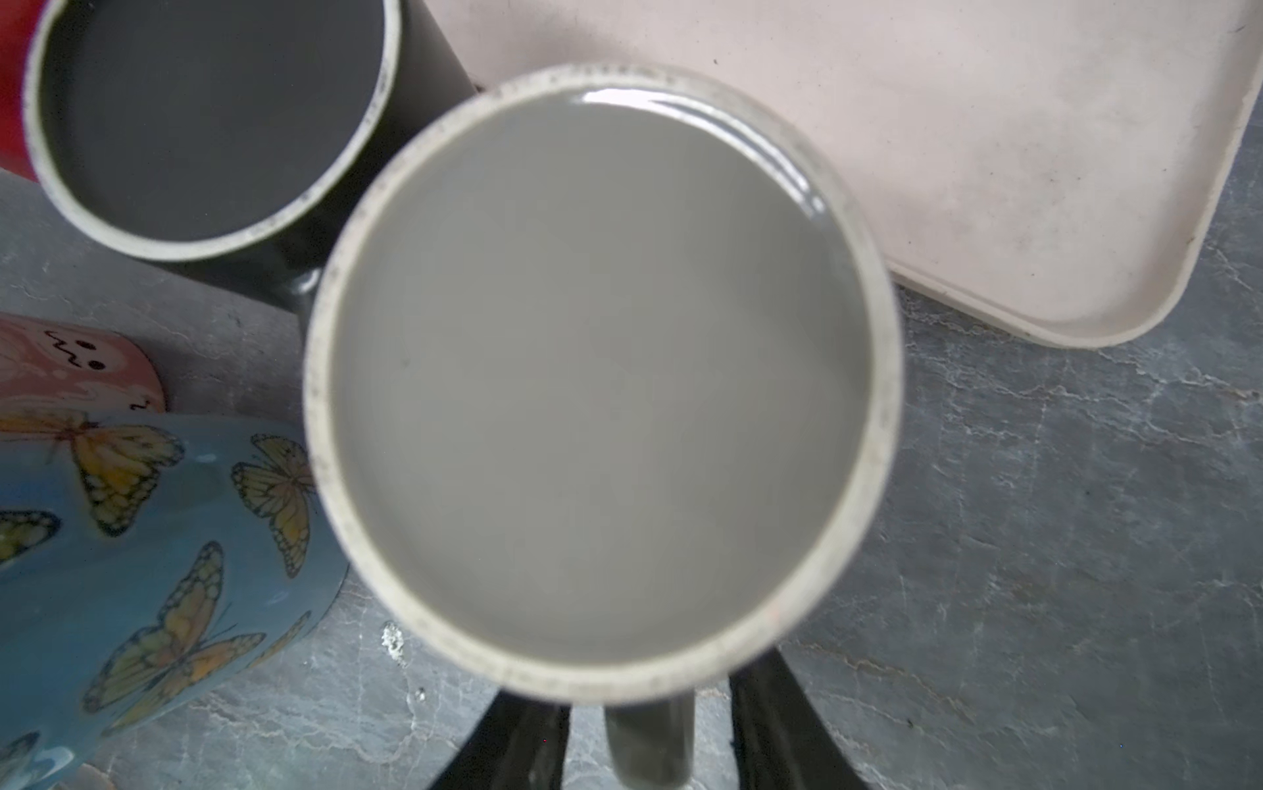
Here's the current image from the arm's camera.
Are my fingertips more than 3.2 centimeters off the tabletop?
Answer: yes
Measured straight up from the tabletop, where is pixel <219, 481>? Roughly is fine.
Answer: Pixel <219, 481> is 5 centimeters above the tabletop.
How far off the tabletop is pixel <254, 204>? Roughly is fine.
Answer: Measured up from the tabletop, pixel <254, 204> is at 9 centimeters.
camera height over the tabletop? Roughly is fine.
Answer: The lens's height over the tabletop is 16 centimeters.
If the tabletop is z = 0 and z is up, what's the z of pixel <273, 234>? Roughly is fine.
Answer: Measured up from the tabletop, pixel <273, 234> is at 9 centimeters.
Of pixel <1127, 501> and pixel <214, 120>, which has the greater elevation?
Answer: The one that's higher is pixel <214, 120>.
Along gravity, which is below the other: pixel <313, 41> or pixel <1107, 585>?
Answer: The one that's lower is pixel <1107, 585>.
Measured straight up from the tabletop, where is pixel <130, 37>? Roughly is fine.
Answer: Measured up from the tabletop, pixel <130, 37> is at 9 centimeters.
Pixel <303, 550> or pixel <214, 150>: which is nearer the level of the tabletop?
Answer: The one that's lower is pixel <303, 550>.
